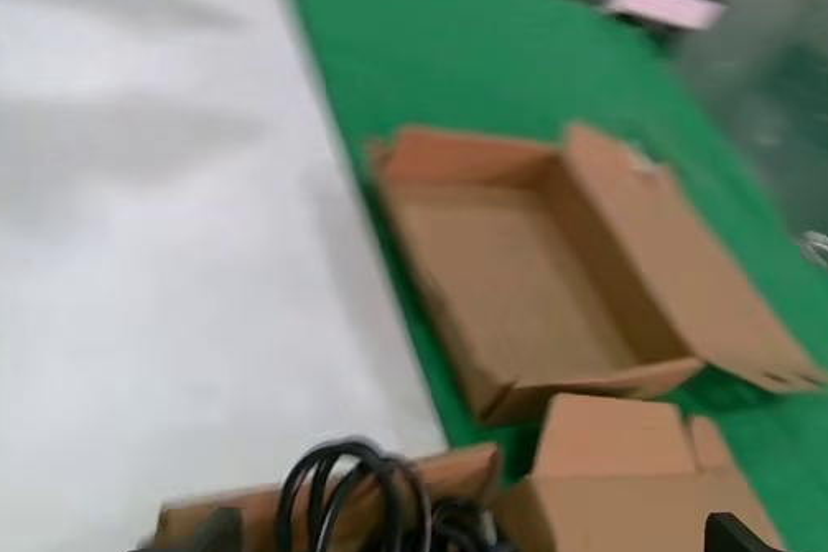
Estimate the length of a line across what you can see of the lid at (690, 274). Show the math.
True size ≈ 30.7 cm
Endpoints: (577, 126), (781, 391)
Apparent size = √((781 - 577)² + (391 - 126)²) = 334 px
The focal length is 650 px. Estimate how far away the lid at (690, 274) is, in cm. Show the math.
Distance = focal length × true size / apparent size = 650 × 30.7 / 334 = 59.7 cm
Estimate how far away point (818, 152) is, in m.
3.427
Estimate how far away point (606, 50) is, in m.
0.994
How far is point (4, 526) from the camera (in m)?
0.291
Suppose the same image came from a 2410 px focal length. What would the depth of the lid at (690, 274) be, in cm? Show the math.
Distance = focal length × true size / apparent size = 2410 × 30.7 / 334 = 221.5 cm
